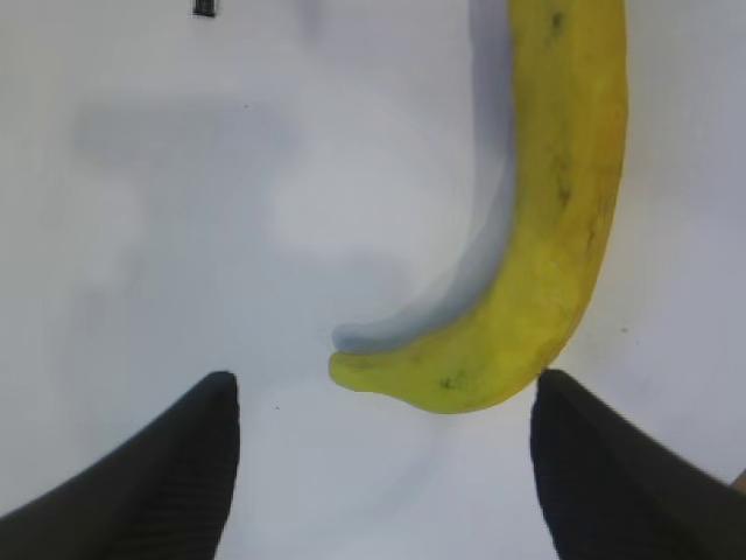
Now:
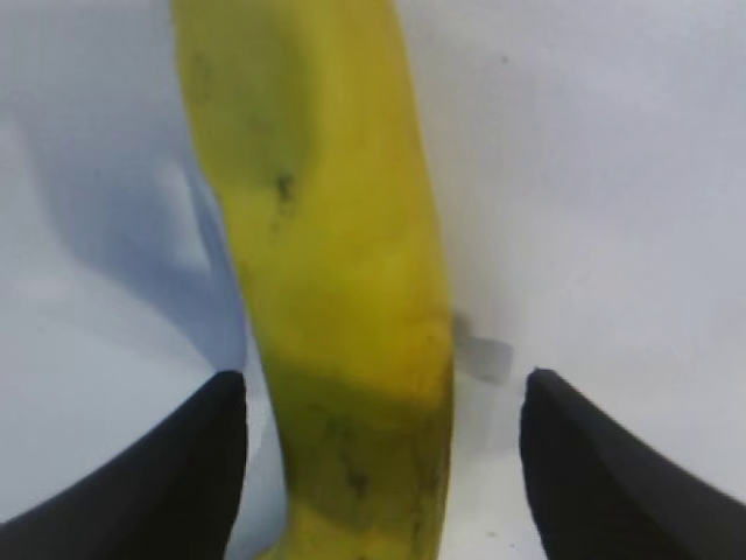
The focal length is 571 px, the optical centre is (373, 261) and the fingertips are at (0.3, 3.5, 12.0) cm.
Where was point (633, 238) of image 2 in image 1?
out of view
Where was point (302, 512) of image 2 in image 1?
[523, 229]
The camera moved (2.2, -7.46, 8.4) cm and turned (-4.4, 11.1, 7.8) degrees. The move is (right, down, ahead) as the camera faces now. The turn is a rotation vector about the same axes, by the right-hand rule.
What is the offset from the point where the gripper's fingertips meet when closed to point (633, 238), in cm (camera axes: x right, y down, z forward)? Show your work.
Same point in image 1: out of view, so can't triangulate
Estimated depth ≈ 11.8 cm
Right of the camera = (x - centre x) · depth / focal length = (633 - 373) · 11.8 / 571 = 5.4 cm
Down from the camera = (y - centre y) · depth / focal length = (238 - 261) · 11.8 / 571 = -0.5 cm
From the fingertips = (right, down, depth) - fingertips = (5.4, -0.5, 11.8) - (0.3, 3.5, 12.0) = (5.1, -4.0, -0.2) cm
Is that point where the fingertips would close? no
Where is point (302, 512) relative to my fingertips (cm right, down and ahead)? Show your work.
Same point in image 1: (523, 229)
Lens distortion: small
With the camera's turn undone = (523, 229) rotated by (4.4, -11.1, -7.8) degrees = (402, 174)
Disparity in y = 174 - 512 = -338 px
Pixels from centre = 174 - 261 = -87 px
Depth = (focal length · move down - pixels from centre · move ahead) / disparity = (571 · (-7.46) - (-87) · 8.4) / (-338) = (-4259.66 - (-730.8)) / (-338) = -3528.86 / (-338) = 10.4 cm
Right of the camera = (x - centre x) · depth / focal length = (302 - 373) · 10.4 / 571 = -1.3 cm
Down from the camera = (y - centre y) · depth / focal length = (512 - 261) · 10.4 / 571 = 4.6 cm
From the fingertips = (right, down, depth) - fingertips = (-1.3, 4.6, 10.4) - (0.3, 3.5, 12.0) = (-1.6, 1.1, -1.6) cm
Is that point where the fingertips would close? yes
